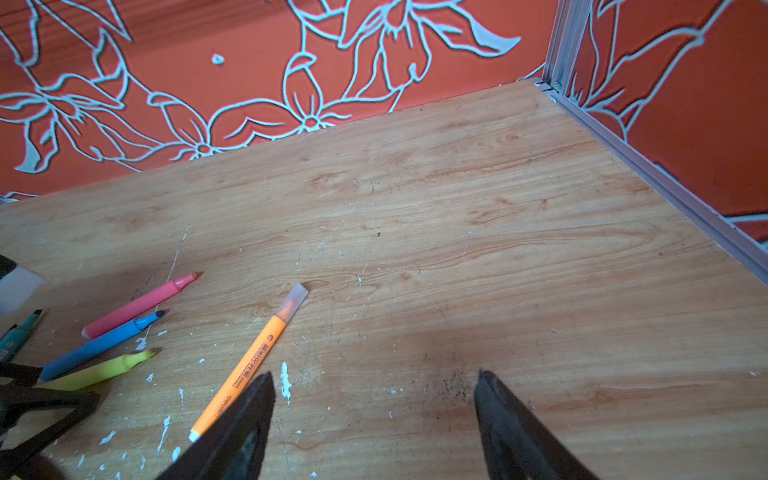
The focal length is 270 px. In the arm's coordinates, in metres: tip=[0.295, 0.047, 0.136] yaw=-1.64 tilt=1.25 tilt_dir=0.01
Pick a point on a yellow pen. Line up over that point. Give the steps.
Yellow pen: pixel (294, 297)
Going straight down, the gripper lands at: (414, 446)
Offset right in the image ≈ -0.104 m
Offset up in the image ≈ 0.113 m
Image right, in the arm's axes = (cos(yaw), sin(yaw)) = (cos(-1.64), sin(-1.64)) = (-0.069, -0.998)
Image up, in the arm's axes = (-sin(yaw), cos(yaw)) = (0.998, -0.069)
Move = offset right * image right + offset up * image up = -0.104 * (-0.069, -0.998) + 0.113 * (0.998, -0.069) = (0.120, 0.096) m
Goal = tip + move = (0.295, 0.047) + (0.120, 0.096) = (0.415, 0.143) m
Length of the move = sqrt(0.120^2 + 0.096^2) = 0.154 m
Lined up to begin with (within 0.02 m)? 0.154 >= 0.02, so no
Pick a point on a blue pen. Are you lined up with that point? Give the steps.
Blue pen: pixel (102, 341)
Going straight down, the gripper lands at: (414, 446)
Offset right in the image ≈ -0.308 m
Offset up in the image ≈ 0.091 m
Image right, in the arm's axes = (cos(yaw), sin(yaw)) = (cos(-1.64), sin(-1.64)) = (-0.069, -0.998)
Image up, in the arm's axes = (-sin(yaw), cos(yaw)) = (0.998, -0.069)
Move = offset right * image right + offset up * image up = -0.308 * (-0.069, -0.998) + 0.091 * (0.998, -0.069) = (0.112, 0.301) m
Goal = tip + move = (0.295, 0.047) + (0.112, 0.301) = (0.407, 0.348) m
Length of the move = sqrt(0.112^2 + 0.301^2) = 0.321 m
Lined up (within 0.02 m)? 0.321 >= 0.02, so no
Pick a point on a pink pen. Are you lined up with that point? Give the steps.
Pink pen: pixel (164, 292)
Going straight down, the gripper lands at: (414, 446)
Offset right in the image ≈ -0.266 m
Offset up in the image ≈ 0.140 m
Image right, in the arm's axes = (cos(yaw), sin(yaw)) = (cos(-1.64), sin(-1.64)) = (-0.069, -0.998)
Image up, in the arm's axes = (-sin(yaw), cos(yaw)) = (0.998, -0.069)
Move = offset right * image right + offset up * image up = -0.266 * (-0.069, -0.998) + 0.140 * (0.998, -0.069) = (0.158, 0.256) m
Goal = tip + move = (0.295, 0.047) + (0.158, 0.256) = (0.453, 0.303) m
Length of the move = sqrt(0.158^2 + 0.256^2) = 0.301 m
Lined up (within 0.02 m)? 0.301 >= 0.02, so no
